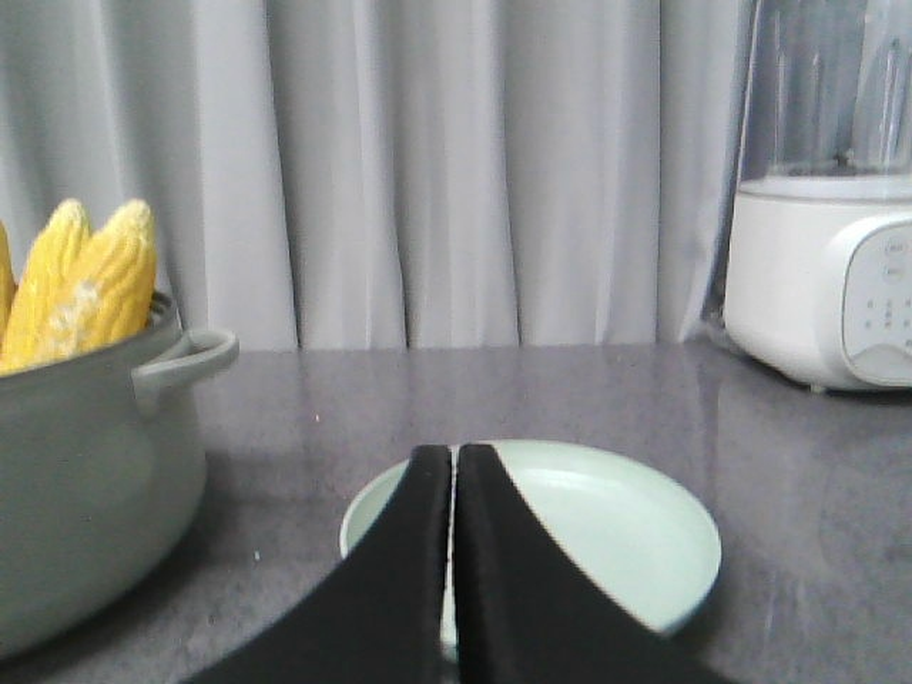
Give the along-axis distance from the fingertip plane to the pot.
185 millimeters
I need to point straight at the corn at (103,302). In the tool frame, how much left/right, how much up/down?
left 187 millimeters, down 56 millimeters
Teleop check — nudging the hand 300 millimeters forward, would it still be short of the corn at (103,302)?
nope
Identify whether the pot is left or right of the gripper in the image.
left
